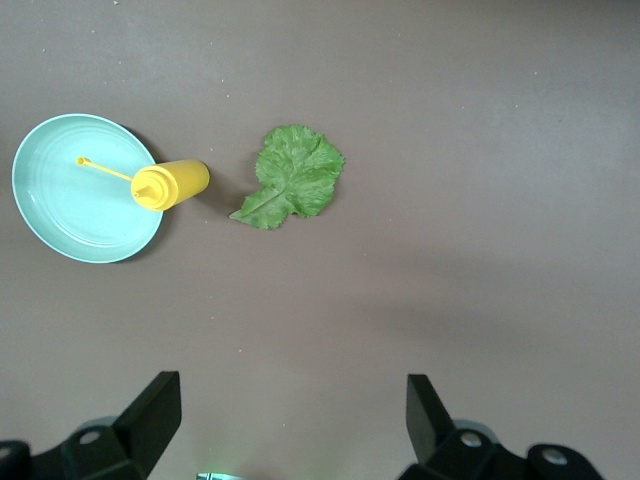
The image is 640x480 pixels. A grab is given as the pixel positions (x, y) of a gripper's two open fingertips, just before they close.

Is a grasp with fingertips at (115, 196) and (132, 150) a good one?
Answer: Yes

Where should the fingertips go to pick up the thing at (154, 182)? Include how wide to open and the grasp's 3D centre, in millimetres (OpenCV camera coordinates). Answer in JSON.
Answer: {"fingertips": [[137, 221], [171, 151]], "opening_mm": 84, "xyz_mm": [-173, -56, 396]}

